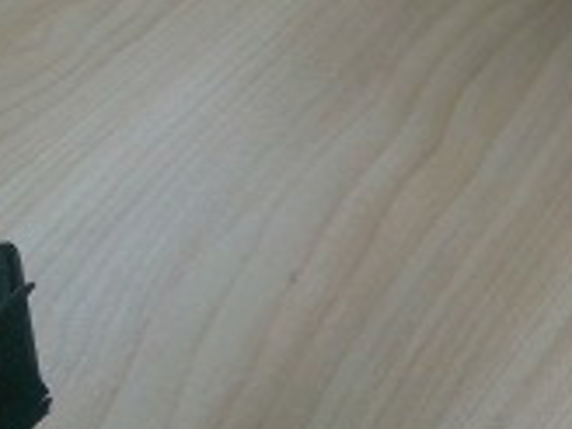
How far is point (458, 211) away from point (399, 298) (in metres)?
0.039

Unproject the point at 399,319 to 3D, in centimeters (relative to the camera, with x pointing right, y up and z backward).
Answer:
(3.5, -3.2, -22.9)

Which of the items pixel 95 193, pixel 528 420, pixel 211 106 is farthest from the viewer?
pixel 211 106

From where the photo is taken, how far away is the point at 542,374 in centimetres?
22.4

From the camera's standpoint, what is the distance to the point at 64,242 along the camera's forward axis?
9.12 inches

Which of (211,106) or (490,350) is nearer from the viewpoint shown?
(490,350)

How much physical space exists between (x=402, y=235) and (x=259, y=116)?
63 millimetres

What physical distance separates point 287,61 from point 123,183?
75 millimetres

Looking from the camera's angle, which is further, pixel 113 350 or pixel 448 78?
pixel 448 78

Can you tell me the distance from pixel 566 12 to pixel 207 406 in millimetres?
211

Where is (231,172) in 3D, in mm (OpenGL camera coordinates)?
(-17, 13, -250)

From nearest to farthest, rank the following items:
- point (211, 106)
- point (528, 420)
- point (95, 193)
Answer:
1. point (528, 420)
2. point (95, 193)
3. point (211, 106)

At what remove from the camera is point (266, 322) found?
0.225 metres

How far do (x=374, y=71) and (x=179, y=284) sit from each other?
0.352ft

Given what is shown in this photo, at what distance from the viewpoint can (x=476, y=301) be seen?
234 mm

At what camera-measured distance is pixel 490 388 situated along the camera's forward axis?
22.0cm

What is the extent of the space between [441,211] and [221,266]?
0.246 ft

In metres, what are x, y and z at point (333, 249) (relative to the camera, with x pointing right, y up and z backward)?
(0.015, -0.011, -0.239)

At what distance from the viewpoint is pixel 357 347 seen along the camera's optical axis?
8.80 inches

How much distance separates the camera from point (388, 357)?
0.731 ft

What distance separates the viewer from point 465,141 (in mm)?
265

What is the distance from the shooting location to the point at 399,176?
255mm

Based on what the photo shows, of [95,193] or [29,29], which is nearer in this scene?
[95,193]
